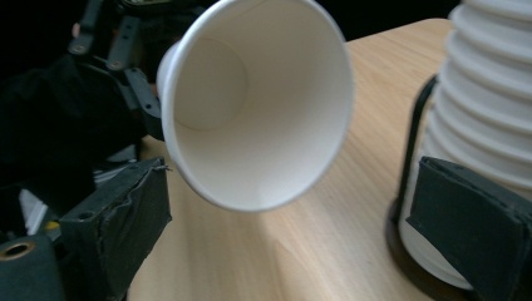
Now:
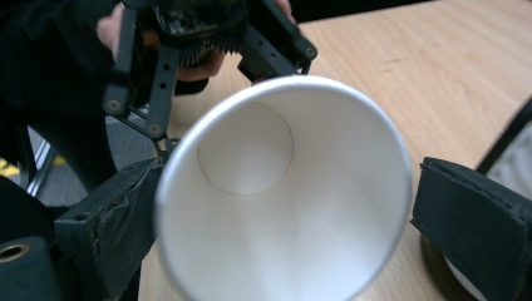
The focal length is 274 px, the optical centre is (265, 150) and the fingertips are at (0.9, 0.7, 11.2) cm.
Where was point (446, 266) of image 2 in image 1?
[406, 253]
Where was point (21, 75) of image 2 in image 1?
[13, 134]
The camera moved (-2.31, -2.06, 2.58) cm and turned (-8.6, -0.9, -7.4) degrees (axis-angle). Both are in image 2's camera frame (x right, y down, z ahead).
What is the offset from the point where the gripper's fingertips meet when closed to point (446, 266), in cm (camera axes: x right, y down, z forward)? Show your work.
Match in image 1: (406, 253)
Lens distortion: small
Corrected for the turn = (406, 253) rotated by (8.6, 0.9, 7.4) degrees = (393, 225)
Disparity in x = 393 - 446 = -53 px
Pixels from centre = 393 - 265 = 128 px
Depth = (focal length × move right - pixels from centre × move ahead) / disparity = (274 × (-2.31) - 128 × 2.58) / (-53) = (-632.94 - 330.24) / (-53) = -963.18 / (-53) = 18.2 cm
Right of the camera = (x - centre x) × depth / focal length = (446 - 265) × 18.2 / 274 = 12.0 cm
Down from the camera = (y - centre y) × depth / focal length = (266 - 150) × 18.2 / 274 = 7.7 cm
From the fingertips = (right, down, depth) - fingertips = (12.0, 7.7, 18.2) - (0.9, 0.7, 11.2) = (11.1, 7.0, 7.0) cm
Between the fingers? no
